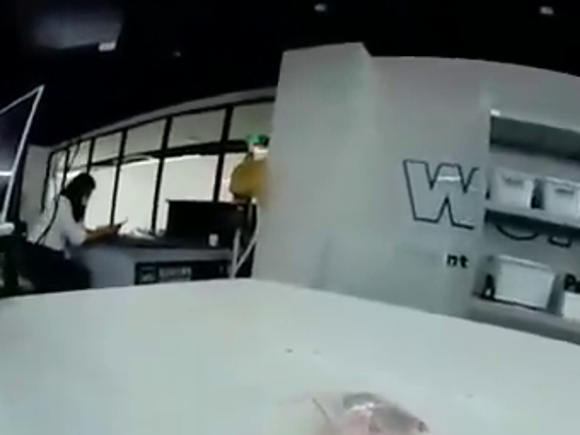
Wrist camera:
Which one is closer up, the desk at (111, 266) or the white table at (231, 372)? the white table
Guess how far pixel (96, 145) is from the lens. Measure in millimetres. 5237 millimetres
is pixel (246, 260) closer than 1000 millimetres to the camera no
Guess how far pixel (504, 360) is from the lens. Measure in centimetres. 51.5 centimetres
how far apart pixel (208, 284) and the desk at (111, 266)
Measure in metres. 1.551 metres
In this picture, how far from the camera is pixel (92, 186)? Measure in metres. 2.486 metres
